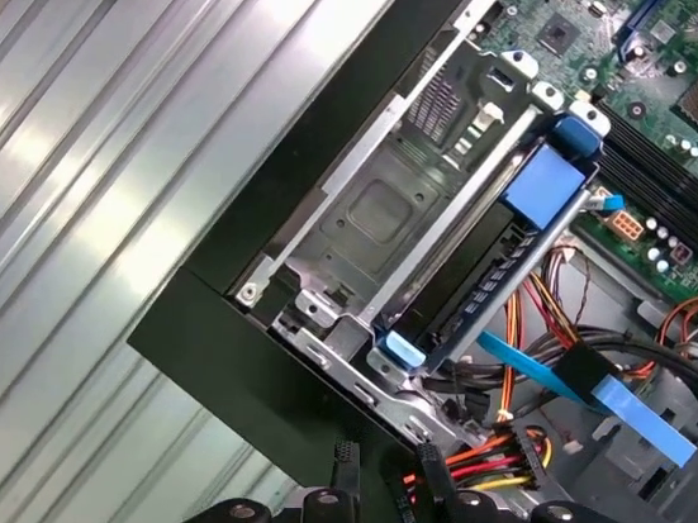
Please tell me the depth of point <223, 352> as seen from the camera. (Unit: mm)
179 millimetres.

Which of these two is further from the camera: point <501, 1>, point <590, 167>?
Point <501, 1>.

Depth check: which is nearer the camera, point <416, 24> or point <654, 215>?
Point <416, 24>.

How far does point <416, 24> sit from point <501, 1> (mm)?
185 millimetres.

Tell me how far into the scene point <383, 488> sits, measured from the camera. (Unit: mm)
176 millimetres.

